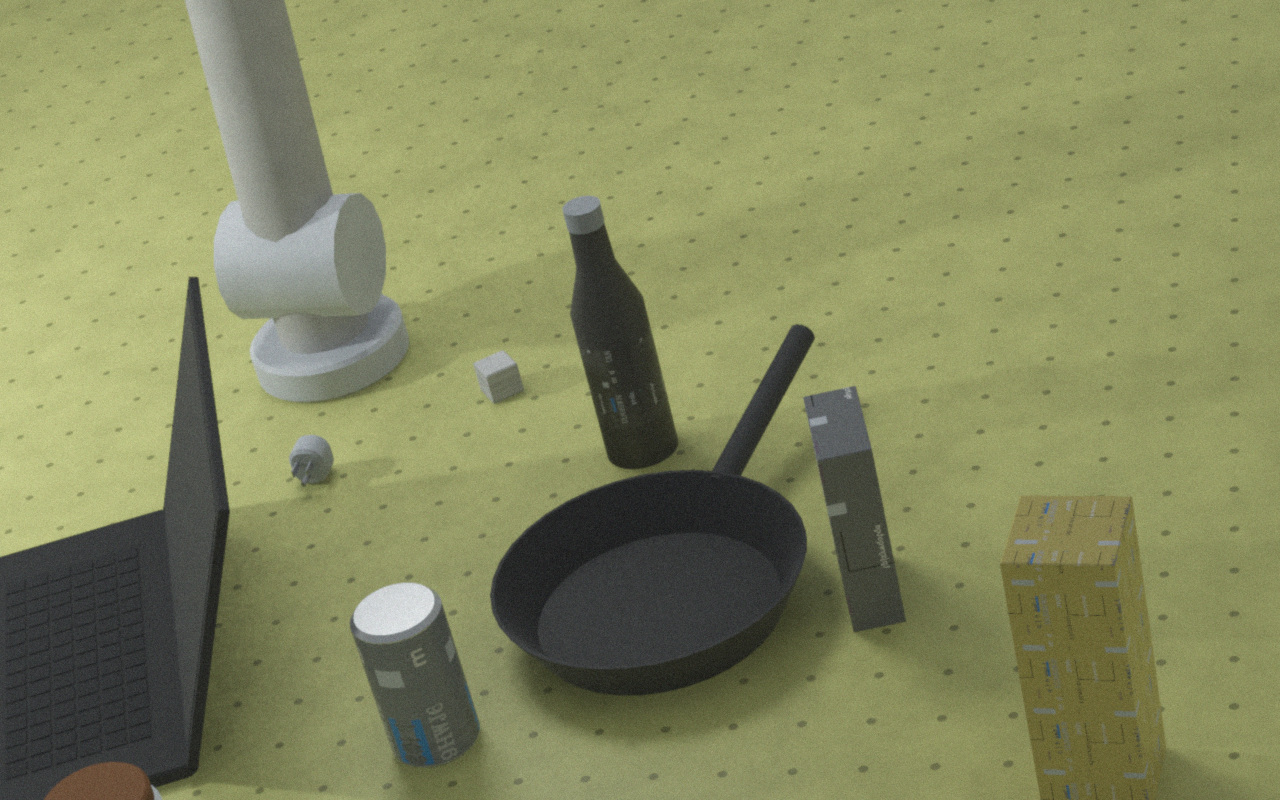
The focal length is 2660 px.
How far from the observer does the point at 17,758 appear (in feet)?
6.521

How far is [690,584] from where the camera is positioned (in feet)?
6.586

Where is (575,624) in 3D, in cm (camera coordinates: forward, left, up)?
(199.6, 4.8, -16.9)

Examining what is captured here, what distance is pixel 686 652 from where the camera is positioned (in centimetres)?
193.9

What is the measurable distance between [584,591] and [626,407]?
0.573 feet

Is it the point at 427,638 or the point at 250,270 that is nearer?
the point at 427,638

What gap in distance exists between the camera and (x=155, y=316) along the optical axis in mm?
2557

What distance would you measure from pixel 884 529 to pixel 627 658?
0.717 ft

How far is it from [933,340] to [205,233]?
830 mm

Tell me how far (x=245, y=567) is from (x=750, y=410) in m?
0.433

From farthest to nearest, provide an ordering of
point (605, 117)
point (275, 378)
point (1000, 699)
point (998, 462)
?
1. point (605, 117)
2. point (275, 378)
3. point (998, 462)
4. point (1000, 699)

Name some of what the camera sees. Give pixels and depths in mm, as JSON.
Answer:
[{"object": "laptop", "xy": [121, 617], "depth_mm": 2117}, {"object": "plug", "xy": [311, 459], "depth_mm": 2227}]

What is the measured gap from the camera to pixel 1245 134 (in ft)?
7.899

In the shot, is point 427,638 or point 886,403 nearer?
point 427,638

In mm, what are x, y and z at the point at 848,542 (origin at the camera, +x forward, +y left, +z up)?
(1880, -147, -101)

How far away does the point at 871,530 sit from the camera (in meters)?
1.876

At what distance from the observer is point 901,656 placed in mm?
1890

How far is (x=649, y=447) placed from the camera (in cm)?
215.1
